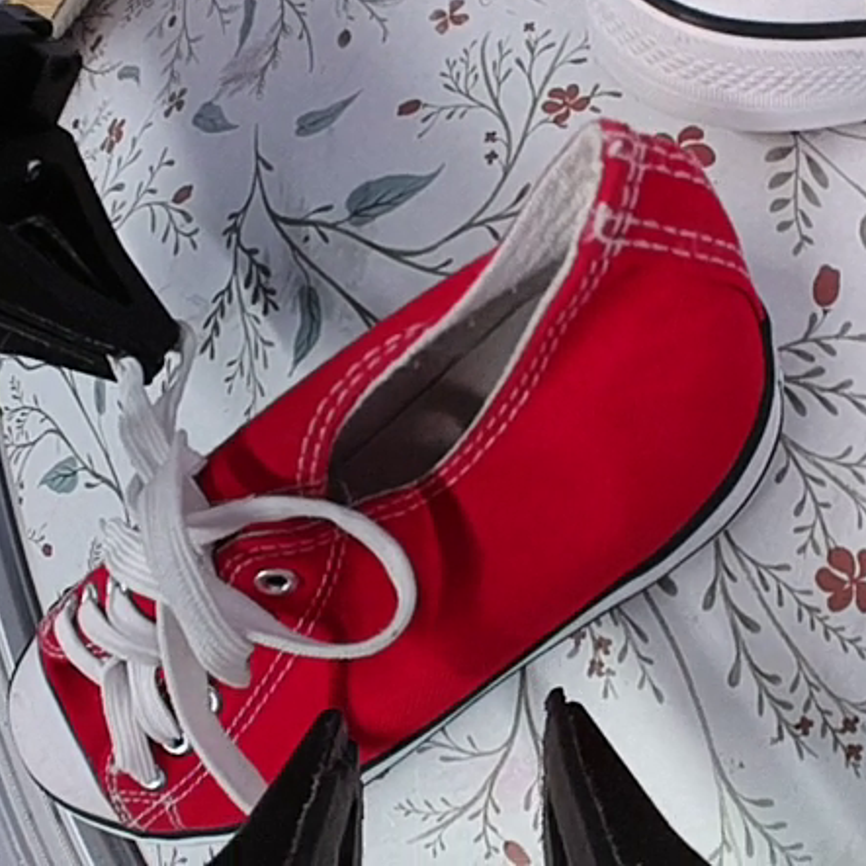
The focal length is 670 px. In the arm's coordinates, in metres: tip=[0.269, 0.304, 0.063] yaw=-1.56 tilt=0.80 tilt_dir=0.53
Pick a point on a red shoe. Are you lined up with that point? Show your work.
Red shoe: pixel (558, 425)
Spot straight below the gripper: (556, 671)
Offset right in the image ≈ 0.017 m
Offset up in the image ≈ 0.048 m
Image right, in the arm's axes = (cos(yaw), sin(yaw)) = (cos(-1.56), sin(-1.56)) = (0.011, -1.000)
Image up, in the arm's axes = (-sin(yaw), cos(yaw)) = (1.000, 0.011)
Move = offset right × image right + offset up × image up = 0.017 × (0.011, -1.000) + 0.048 × (1.000, 0.011) = (0.048, -0.016) m
New position = tip + move = (0.269, 0.304) + (0.048, -0.016) = (0.317, 0.288) m
Distance to move = √(0.048² + (-0.016)²) = 0.051 m
Lined up (within 0.02 m)? 0.051 ≥ 0.02, so no
